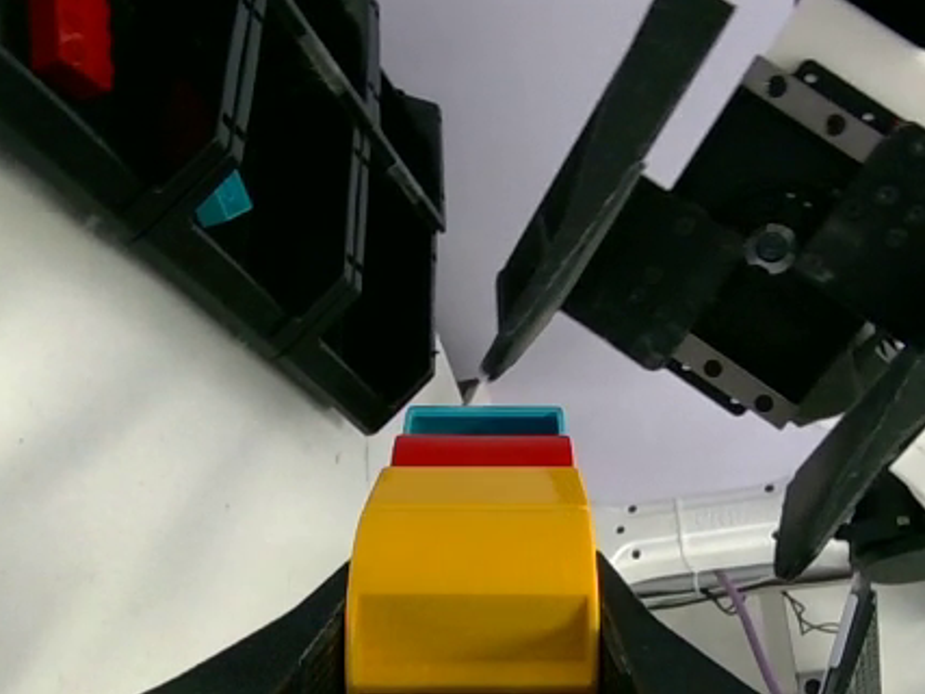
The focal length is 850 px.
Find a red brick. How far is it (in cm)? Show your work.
Position in the image: (68, 18)
Endpoints: (30, 23), (110, 20)
Size in the image = sqrt((110 - 30)^2 + (23 - 20)^2) = 80 px
Physical size ≈ 3.8 cm
Depth = focal length * physical size / size in the image = 850 * 3.8 / 80 = 40.4 cm
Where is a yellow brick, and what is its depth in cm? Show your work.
Position in the image: (473, 673)
Endpoints: (345, 674), (596, 674)
Size in the image = 596 - 345 = 251 px
Physical size ≈ 3.0 cm
Depth = focal length * physical size / size in the image = 850 * 3.0 / 251 = 10.2 cm
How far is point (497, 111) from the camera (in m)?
0.771
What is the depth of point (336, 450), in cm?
63.1
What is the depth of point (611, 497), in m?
0.992
